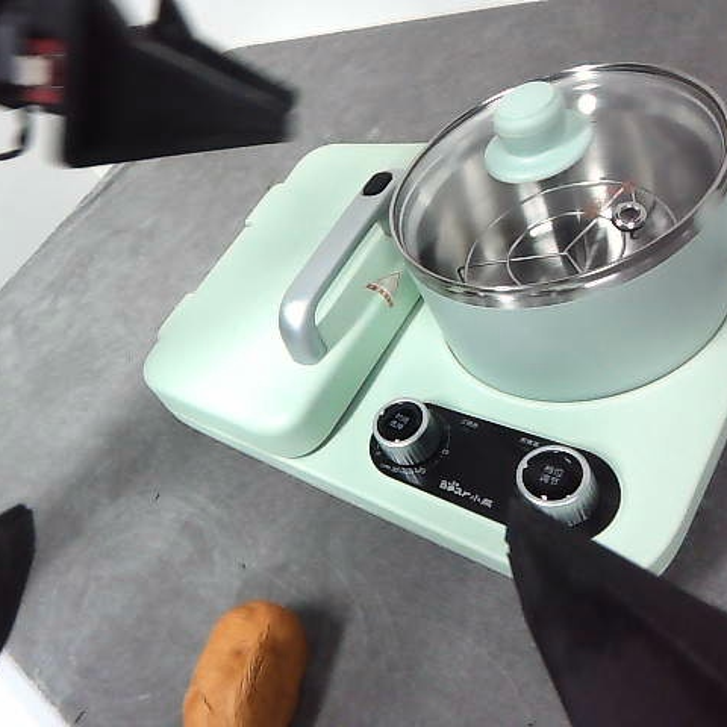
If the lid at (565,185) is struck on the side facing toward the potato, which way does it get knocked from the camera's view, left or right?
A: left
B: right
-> B
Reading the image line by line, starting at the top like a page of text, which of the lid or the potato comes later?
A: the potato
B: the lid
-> A
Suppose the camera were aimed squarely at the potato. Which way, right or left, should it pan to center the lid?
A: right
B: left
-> A
